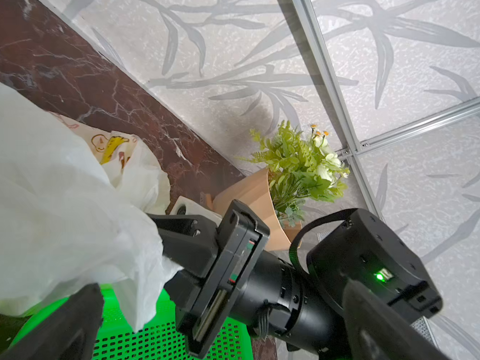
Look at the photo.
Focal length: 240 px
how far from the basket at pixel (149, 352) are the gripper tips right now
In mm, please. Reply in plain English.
The basket sits 370 mm from the gripper's fingertips.
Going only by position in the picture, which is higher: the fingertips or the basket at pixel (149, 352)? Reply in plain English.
The fingertips are higher in the picture.
